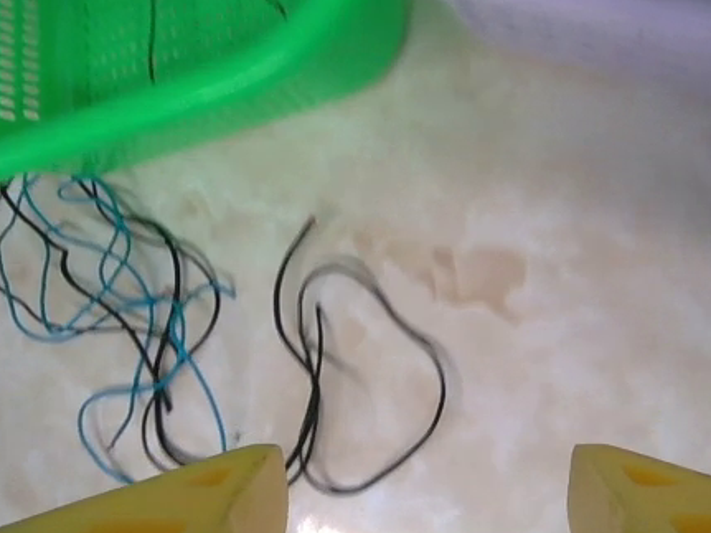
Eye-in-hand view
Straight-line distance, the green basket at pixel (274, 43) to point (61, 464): 24.7 cm.
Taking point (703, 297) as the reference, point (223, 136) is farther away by 10.0 cm.
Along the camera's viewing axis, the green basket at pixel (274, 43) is 18.8 cm out.
